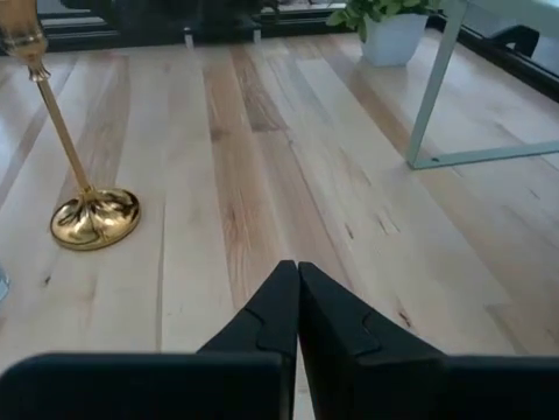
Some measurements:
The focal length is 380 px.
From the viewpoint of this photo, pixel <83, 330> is 22 cm away.
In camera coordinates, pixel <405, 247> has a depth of 28 cm.
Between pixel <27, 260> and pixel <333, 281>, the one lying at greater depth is pixel <27, 260>.
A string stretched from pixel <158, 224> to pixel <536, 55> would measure 53 cm.
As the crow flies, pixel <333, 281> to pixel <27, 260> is 26 cm.
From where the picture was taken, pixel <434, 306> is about 24 cm away.
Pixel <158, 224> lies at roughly 29 cm from the camera.
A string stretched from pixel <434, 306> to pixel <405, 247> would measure 5 cm.
